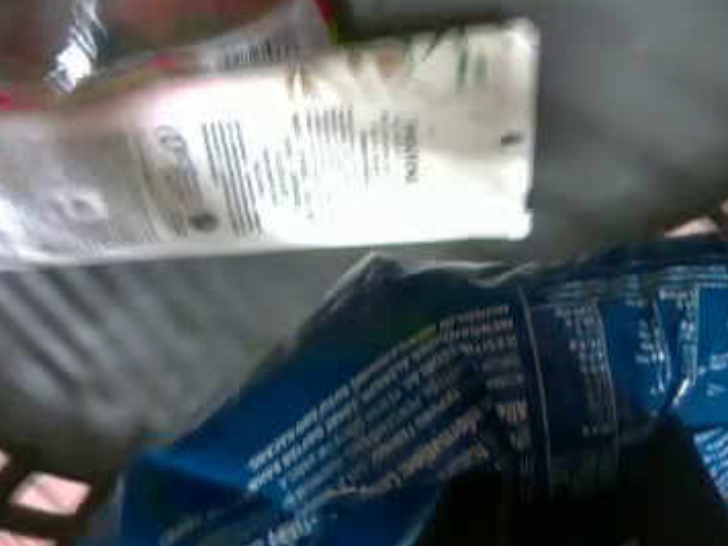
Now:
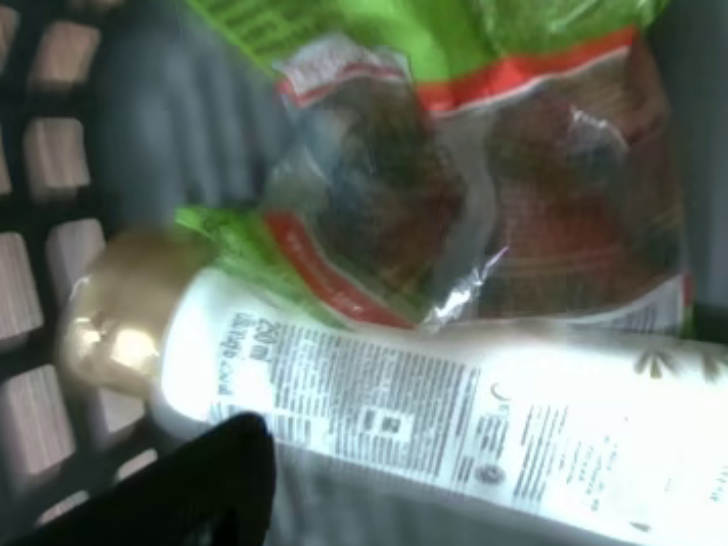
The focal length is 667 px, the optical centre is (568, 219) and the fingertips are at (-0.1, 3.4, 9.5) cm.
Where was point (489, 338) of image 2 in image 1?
[134, 94]
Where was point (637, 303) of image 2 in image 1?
[266, 22]
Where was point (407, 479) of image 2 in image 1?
[134, 253]
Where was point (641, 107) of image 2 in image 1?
out of view
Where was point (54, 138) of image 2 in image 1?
out of view
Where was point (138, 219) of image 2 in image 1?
out of view
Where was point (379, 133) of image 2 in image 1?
out of view
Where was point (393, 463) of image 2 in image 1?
[110, 241]
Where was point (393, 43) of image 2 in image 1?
out of view
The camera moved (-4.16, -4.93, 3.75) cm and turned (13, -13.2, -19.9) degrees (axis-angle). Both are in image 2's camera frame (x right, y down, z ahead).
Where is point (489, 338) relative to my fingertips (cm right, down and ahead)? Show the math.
In image 1: (134, 94)
Lens distortion: small
With the camera's turn undone = (134, 94) rotated by (-13, 13.2, 19.9) degrees = (368, 153)
Shift in y = 153 − 338 = -185 px
Pixels from centre = 153 − 219 = -66 px
Depth = (focal length × move down − pixels from centre × move ahead) ÷ shift = (667 × (-4.93) − (-66) × 3.75) ÷ (-185) = (-3288.31 − (-247.5)) ÷ (-185) = -3040.81 ÷ (-185) = 16.4 cm
Right of the camera = (x − centre x) × depth ÷ focal length = (489 − 568) × 16.4 ÷ 667 = -1.9 cm
Down from the camera = (y − centre y) × depth ÷ focal length = (338 − 219) × 16.4 ÷ 667 = 2.9 cm
From the fingertips = (right, down, depth) − fingertips = (-1.9, 2.9, 16.4) − (-0.1, 3.4, 9.5) = (-1.8, -0.5, 6.9) cm
Would the fingertips close on that exact spot? no
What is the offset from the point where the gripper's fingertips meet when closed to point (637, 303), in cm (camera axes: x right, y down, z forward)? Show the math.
In image 1: (266, 22)
Lens distortion: small
With the camera's turn undone = (266, 22) rotated by (-13, 13.2, 19.9) degrees = (494, 128)
Shift in y = 128 − 303 = -175 px
Pixels from centre = 128 − 219 = -91 px
Depth = (focal length × move down − pixels from centre × move ahead) ÷ shift = (667 × (-4.93) − (-91) × 3.75) ÷ (-175) = (-3288.31 − (-341.25)) ÷ (-175) = -2947.06 ÷ (-175) = 16.8 cm
Right of the camera = (x − centre x) × depth ÷ focal length = (637 − 568) × 16.8 ÷ 667 = 1.7 cm
Down from the camera = (y − centre y) × depth ÷ focal length = (303 − 219) × 16.8 ÷ 667 = 2.1 cm
From the fingertips = (right, down, depth) − fingertips = (1.7, 2.1, 16.8) − (-0.1, 3.4, 9.5) = (1.8, -1.3, 7.3) cm
Would the fingertips close on that exact spot? no
